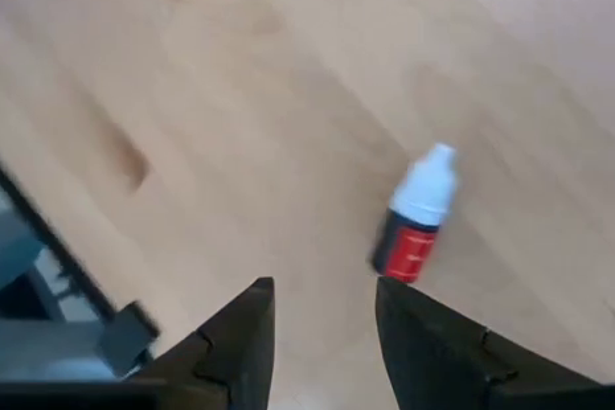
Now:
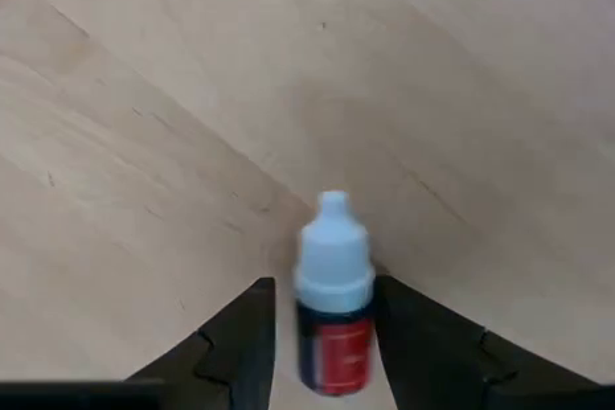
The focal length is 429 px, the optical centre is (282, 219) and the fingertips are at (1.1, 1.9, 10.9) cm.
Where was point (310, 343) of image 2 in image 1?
[389, 237]
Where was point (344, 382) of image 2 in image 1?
[402, 272]
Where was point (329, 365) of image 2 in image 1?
[397, 257]
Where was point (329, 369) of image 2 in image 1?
[396, 259]
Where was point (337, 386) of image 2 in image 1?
[396, 274]
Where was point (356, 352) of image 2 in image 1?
[419, 254]
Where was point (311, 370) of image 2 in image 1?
[382, 256]
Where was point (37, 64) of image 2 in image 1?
[241, 31]
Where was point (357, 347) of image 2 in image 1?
[421, 251]
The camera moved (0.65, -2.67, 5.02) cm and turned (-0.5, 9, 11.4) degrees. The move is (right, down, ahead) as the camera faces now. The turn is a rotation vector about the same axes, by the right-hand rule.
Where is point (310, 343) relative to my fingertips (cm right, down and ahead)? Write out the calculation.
In image 1: (389, 237)
Lens distortion: small
Corrected for the turn = (389, 237) rotated by (0.5, -9, -11.4) degrees = (321, 218)
Shift in y = 218 - 343 = -125 px
Pixels from centre = 218 - 219 = -1 px
Depth = (focal length * move down - pixels from centre * move ahead) / shift = (429 * (-2.67) - (-1) * 5.02) / (-125) = (-1145.43 - (-5.02)) / (-125) = -1140.41 / (-125) = 9.1 cm
Right of the camera = (x - centre x) * depth / focal length = (310 - 282) * 9.1 / 429 = 0.6 cm
Down from the camera = (y - centre y) * depth / focal length = (343 - 219) * 9.1 / 429 = 2.6 cm
Offset = (right, down, depth) - fingertips = (0.6, 2.6, 9.1) - (1.1, 1.9, 10.9) = (-0.5, 0.7, -1.8) cm
Between the fingers? yes
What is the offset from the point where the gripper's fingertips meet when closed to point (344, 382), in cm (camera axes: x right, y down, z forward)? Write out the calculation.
In image 1: (402, 272)
Lens distortion: small
Corrected for the turn = (402, 272) rotated by (0.5, -9, -11.4) degrees = (340, 249)
Shift in y = 249 - 382 = -133 px
Pixels from centre = 249 - 219 = 30 px
Depth = (focal length * move down - pixels from centre * move ahead) / shift = (429 * (-2.67) - 30 * 5.02) / (-133) = (-1145.43 - 150.6) / (-133) = -1296.03 / (-133) = 9.7 cm
Right of the camera = (x - centre x) * depth / focal length = (344 - 282) * 9.7 / 429 = 1.4 cm
Down from the camera = (y - centre y) * depth / focal length = (382 - 219) * 9.7 / 429 = 3.7 cm
Offset = (right, down, depth) - fingertips = (1.4, 3.7, 9.7) - (1.1, 1.9, 10.9) = (0.3, 1.8, -1.2) cm
Between the fingers? maybe
